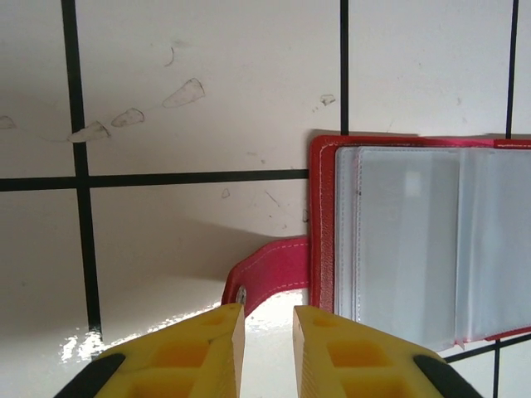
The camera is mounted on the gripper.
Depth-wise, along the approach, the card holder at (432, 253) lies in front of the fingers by 5 centimetres.
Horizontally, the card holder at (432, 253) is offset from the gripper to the right.
